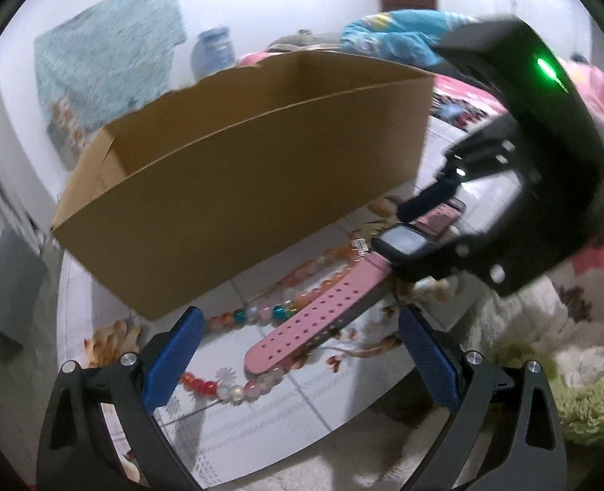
(1) Does the white tabletop at (280, 418) fall at a range of less than 8 cm from the camera?
Solution: nope
(2) Depth check: which is nearer the camera, the spot at pixel (224, 74) or the watch at (320, 306)?
Solution: watch at (320, 306)
(3) How far from the camera would you say the spot at pixel (481, 366) is, in centimetres? Roughly is fine. Leave out the unit.
Solution: 6
(4) How far does the camera sit from the cardboard box at (241, 179), in centimetres? Roughly is fine. Leave out the unit.
Solution: 14
